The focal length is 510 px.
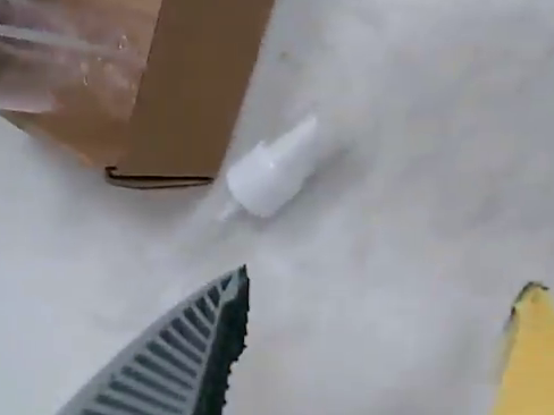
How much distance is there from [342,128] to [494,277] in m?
0.070

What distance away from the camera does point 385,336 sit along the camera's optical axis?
17.0 centimetres

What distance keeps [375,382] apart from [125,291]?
127mm

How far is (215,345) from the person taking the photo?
0.335 ft

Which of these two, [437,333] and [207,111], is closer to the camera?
[437,333]

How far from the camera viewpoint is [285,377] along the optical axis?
193mm

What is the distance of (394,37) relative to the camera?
0.168 m

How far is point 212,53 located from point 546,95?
11.1cm

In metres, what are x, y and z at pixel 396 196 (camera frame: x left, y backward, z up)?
(-0.040, -0.168, 0.004)

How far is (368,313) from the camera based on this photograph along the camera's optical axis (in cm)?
17.4

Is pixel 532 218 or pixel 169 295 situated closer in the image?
pixel 532 218

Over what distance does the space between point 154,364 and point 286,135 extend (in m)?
0.112

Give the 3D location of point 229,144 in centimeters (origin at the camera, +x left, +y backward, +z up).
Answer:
(1.9, -20.8, 2.6)

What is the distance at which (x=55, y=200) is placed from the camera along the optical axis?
0.896 ft

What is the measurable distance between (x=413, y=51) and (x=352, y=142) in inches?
1.39

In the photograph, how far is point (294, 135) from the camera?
18.8 centimetres

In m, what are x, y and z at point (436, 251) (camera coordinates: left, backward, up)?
(-0.050, -0.160, -0.014)

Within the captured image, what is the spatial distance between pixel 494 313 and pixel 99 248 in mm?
183

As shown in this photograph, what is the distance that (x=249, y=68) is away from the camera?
0.200 meters

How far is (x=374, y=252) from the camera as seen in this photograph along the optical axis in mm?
172

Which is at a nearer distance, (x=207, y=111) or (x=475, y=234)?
(x=475, y=234)

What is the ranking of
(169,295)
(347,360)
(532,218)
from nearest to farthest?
(532,218), (347,360), (169,295)

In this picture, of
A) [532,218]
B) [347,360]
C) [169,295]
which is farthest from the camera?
[169,295]
